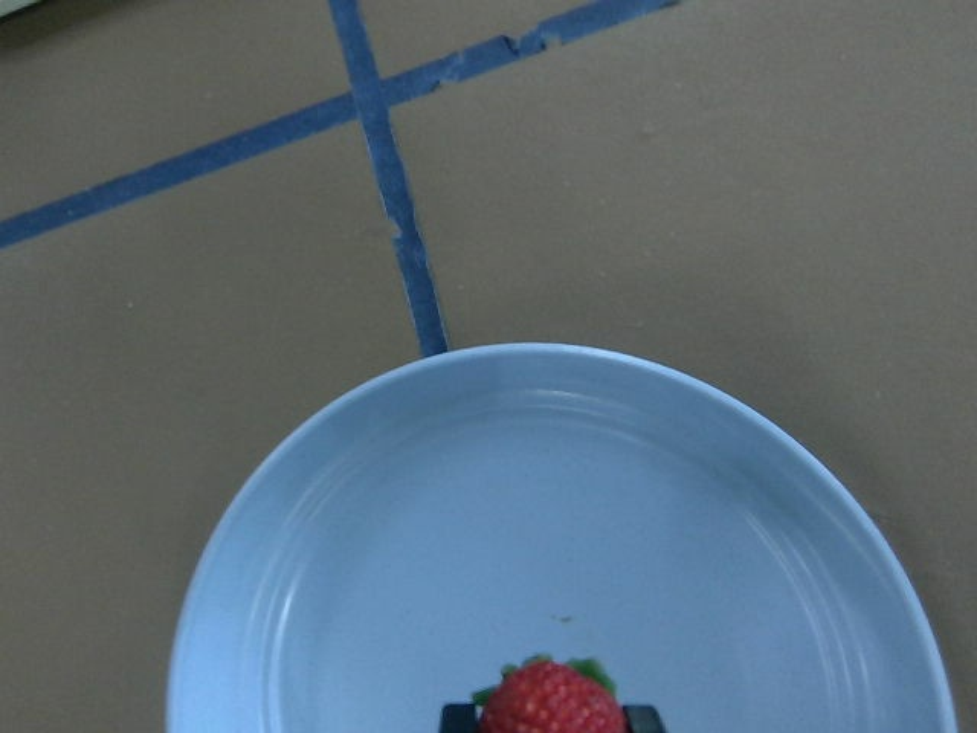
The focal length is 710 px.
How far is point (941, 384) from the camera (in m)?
0.191
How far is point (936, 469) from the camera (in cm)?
19.0
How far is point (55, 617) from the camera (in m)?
0.235
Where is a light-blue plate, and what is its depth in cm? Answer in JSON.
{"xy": [496, 504], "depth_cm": 20.7}
